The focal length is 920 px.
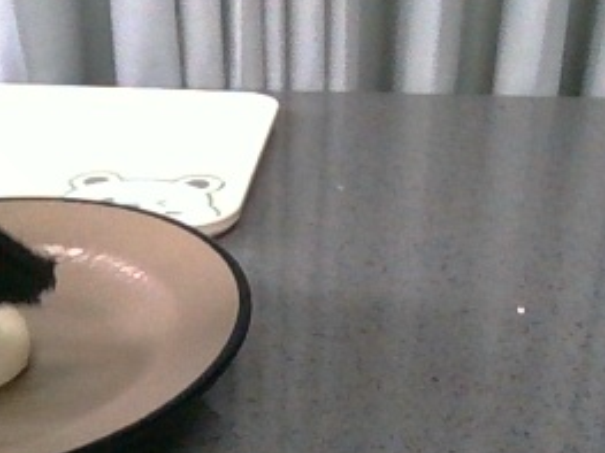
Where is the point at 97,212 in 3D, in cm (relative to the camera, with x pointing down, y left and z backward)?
(-0.6, 10.0, -44.9)

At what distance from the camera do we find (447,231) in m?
0.551

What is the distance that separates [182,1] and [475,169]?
0.301 metres

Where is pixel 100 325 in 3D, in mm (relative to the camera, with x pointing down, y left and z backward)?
(43, 88, -393)

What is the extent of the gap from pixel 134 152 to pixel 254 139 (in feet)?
0.288

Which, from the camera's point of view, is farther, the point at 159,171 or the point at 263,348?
the point at 159,171

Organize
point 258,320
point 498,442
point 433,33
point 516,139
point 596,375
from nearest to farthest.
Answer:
point 498,442 → point 596,375 → point 258,320 → point 516,139 → point 433,33

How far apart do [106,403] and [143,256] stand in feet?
0.366

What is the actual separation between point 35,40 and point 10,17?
0.090 feet

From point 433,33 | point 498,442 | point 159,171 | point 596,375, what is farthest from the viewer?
point 433,33

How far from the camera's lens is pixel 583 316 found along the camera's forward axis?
45.3cm

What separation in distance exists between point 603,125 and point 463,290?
1.101 feet

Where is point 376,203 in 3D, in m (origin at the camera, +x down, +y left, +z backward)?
(-0.013, -0.046, -0.594)

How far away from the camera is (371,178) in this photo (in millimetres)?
635

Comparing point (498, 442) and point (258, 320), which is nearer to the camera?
point (498, 442)

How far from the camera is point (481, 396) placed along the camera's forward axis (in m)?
0.385

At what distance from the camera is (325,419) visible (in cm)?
36.7

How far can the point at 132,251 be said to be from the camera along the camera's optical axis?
42.7 centimetres

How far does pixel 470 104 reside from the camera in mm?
801

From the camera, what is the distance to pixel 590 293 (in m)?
0.477

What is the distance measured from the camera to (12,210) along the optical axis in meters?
0.452

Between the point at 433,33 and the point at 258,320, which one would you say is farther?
the point at 433,33

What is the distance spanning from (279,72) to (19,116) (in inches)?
9.08
